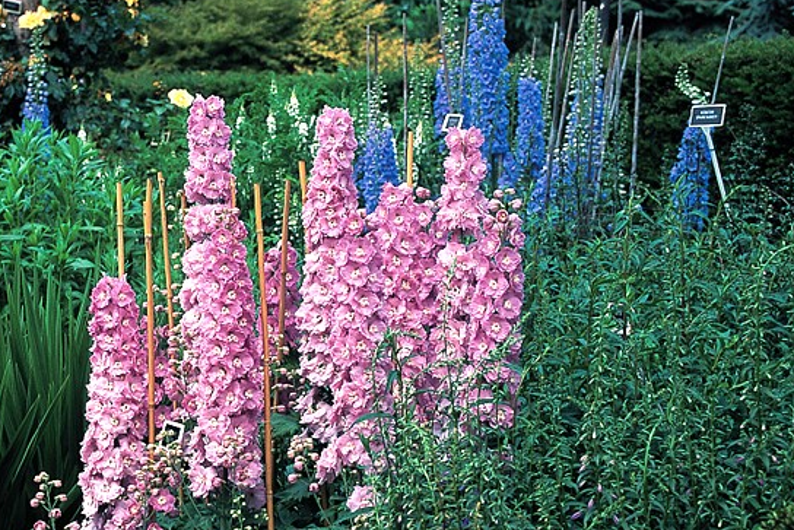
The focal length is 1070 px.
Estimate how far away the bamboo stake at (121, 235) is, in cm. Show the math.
Edge pixels: (119, 182), (121, 278)
Actual size ≈ 27.8 cm
Size in the image = √((121 - 119)² + (278 - 182)²) = 96 px
Depth = focal length × actual size / size in the image = 1070 × 27.8 / 96 = 309.9 cm
